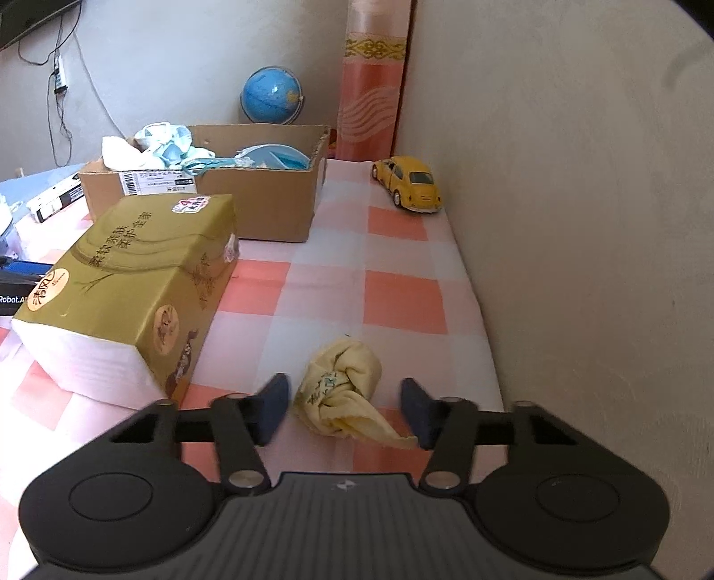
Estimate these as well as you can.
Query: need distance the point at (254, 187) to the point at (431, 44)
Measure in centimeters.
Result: 43.2 cm
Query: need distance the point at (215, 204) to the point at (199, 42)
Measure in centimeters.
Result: 119.7 cm
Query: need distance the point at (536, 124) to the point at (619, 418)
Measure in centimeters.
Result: 16.8 cm
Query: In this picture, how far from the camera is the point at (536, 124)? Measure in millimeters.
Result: 156 mm
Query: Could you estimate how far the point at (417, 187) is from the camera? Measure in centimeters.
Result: 31.2 cm
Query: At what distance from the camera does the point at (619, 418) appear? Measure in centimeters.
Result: 8.8 cm
